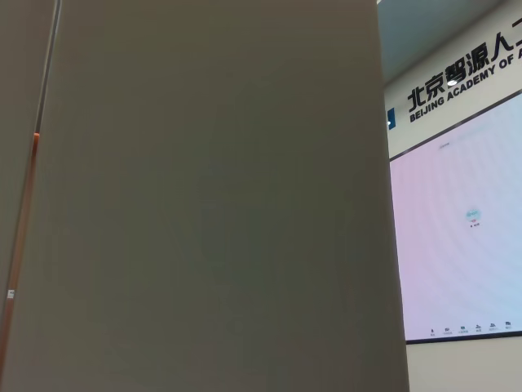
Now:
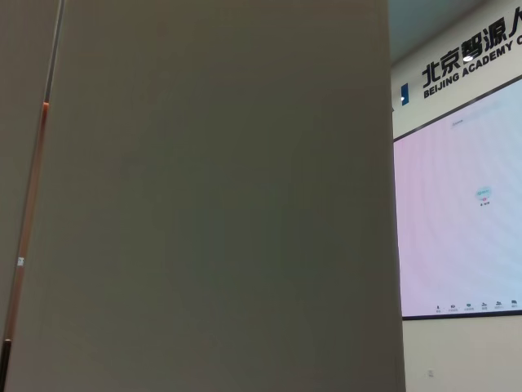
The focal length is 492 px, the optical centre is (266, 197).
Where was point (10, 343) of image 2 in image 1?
out of view
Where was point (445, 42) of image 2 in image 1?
[428, 67]
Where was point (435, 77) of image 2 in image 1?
[420, 102]
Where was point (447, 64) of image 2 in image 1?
[432, 89]
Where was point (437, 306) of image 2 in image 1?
[431, 330]
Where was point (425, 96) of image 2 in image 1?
[411, 120]
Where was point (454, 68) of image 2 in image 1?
[439, 92]
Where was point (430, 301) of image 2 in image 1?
[424, 325]
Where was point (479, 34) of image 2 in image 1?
[462, 59]
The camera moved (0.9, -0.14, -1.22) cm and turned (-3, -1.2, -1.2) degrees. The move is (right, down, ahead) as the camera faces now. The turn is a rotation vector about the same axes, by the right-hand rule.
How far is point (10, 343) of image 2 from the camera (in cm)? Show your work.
Match in image 1: out of view, so can't triangulate
Depth ≈ 38.1 cm
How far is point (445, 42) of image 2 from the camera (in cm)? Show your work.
Match in image 1: (428, 67)
Lens distortion: small
Without the rotation = (428, 67) rotated by (3, 1.2, 1.2) degrees = (445, 42)
Disparity in x = 445 - 445 = 0 px, too small to triangulate
Depth ≈ 603.0 cm
